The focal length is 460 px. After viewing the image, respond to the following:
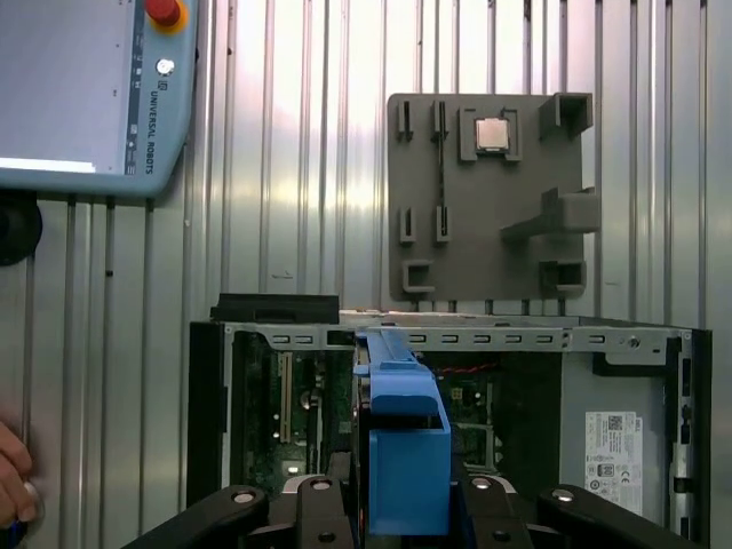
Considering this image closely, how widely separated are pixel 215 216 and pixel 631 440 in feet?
1.385

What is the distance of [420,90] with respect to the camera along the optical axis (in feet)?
1.597

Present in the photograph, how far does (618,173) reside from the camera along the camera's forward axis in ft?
1.623

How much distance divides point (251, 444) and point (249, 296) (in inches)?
7.59

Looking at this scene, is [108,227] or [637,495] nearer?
[637,495]

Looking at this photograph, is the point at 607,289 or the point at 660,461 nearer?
the point at 660,461

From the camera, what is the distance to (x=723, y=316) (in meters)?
0.496

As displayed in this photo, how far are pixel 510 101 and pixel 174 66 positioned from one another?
343mm

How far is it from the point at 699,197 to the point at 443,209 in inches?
11.72

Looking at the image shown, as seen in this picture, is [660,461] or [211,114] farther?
[211,114]

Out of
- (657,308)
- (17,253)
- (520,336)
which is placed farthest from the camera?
(657,308)

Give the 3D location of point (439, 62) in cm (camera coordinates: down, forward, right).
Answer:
(-23.5, 48.8, 8.3)

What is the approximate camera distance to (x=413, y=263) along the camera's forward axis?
17.21 inches

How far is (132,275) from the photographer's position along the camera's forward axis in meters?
0.472

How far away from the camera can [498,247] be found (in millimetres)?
478

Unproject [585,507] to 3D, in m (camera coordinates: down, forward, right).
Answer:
(0.052, 0.103, 0.051)

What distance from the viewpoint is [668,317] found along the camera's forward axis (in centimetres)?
49.4

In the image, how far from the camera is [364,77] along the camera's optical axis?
48.4cm

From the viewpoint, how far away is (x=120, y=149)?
1.437 feet

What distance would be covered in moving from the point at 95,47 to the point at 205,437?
396mm

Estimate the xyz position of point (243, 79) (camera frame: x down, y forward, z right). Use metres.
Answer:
(-0.213, 0.479, -0.128)

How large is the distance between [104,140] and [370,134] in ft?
0.866

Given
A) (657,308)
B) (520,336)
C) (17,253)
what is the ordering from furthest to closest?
(657,308), (17,253), (520,336)
